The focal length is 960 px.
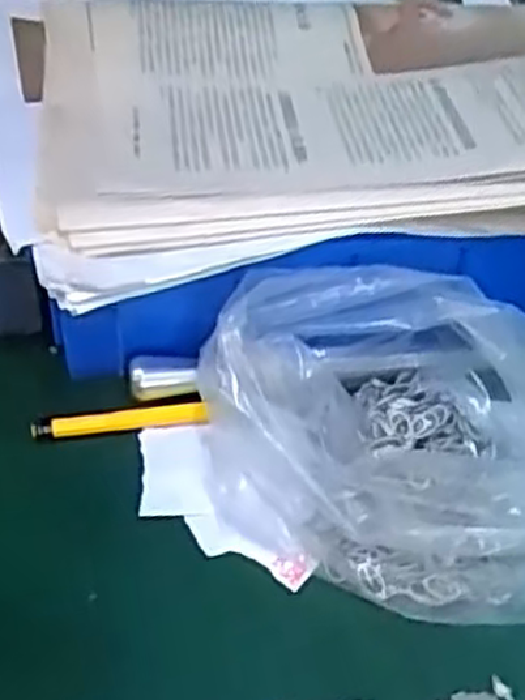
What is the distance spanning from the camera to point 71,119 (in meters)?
0.480

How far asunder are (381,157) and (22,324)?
19.9 cm

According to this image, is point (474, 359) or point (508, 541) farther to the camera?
point (474, 359)

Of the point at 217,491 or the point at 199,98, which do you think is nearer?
the point at 217,491

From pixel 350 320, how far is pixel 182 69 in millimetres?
150

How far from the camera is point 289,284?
1.361ft

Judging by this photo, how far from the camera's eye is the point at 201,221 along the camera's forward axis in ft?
1.302

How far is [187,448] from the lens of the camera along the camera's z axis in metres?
0.435

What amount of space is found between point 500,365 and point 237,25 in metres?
0.218

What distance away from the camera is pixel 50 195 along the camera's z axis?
1.361 feet

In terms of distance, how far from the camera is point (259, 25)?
503 mm

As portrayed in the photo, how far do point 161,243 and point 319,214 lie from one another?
65mm

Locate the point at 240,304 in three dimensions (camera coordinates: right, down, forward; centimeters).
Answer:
(-0.9, -1.9, 40.9)

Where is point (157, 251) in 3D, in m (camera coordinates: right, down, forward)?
(-0.041, -0.039, 0.391)

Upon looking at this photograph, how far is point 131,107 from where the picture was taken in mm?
468

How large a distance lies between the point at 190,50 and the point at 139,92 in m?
0.033

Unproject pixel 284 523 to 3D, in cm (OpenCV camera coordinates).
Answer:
(0.9, 7.4, 40.9)

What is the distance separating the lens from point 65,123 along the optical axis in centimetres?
48.0

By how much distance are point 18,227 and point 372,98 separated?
0.584 ft

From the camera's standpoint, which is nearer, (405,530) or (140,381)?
(405,530)

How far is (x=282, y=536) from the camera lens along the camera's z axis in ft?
1.341
